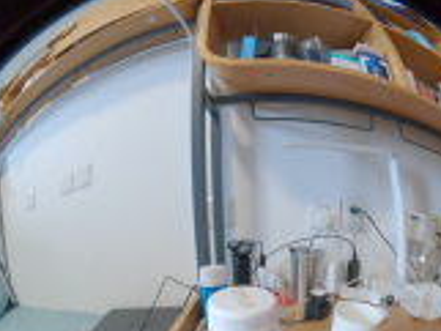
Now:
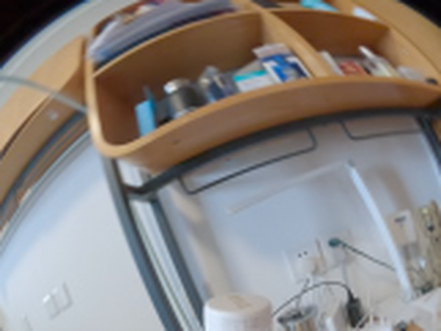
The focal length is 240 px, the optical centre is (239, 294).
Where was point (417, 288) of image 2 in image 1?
[409, 280]
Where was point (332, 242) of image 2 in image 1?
[353, 208]
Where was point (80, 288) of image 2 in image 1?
[106, 171]
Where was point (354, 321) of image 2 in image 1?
[351, 277]
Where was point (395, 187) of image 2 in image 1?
[421, 192]
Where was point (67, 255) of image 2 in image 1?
[104, 139]
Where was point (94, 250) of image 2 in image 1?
[135, 140]
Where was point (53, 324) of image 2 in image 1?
[62, 201]
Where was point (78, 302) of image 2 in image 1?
[98, 184]
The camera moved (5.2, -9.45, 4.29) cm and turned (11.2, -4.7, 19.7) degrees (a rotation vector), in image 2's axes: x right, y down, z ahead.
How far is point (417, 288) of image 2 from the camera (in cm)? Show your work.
Match in image 1: (409, 280)
Lens distortion: too large to triangulate
Estimated depth ≈ 49.6 cm
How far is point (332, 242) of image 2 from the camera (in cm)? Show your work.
Match in image 1: (353, 208)
Lens distortion: too large to triangulate
Estimated depth ≈ 54.0 cm
